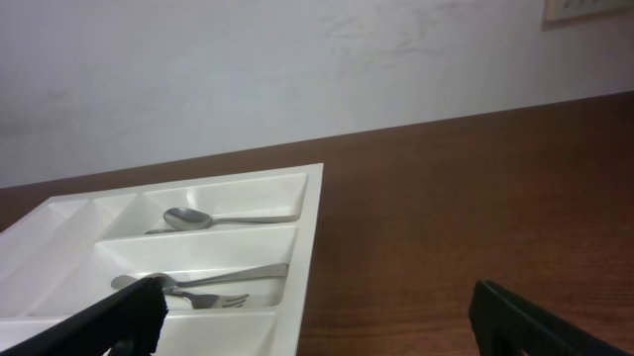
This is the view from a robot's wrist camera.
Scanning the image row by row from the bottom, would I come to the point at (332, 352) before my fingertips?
yes

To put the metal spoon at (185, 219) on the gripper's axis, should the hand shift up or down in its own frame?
down

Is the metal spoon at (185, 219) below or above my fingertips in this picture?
above

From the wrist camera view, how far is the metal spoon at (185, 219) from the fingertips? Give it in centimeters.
39

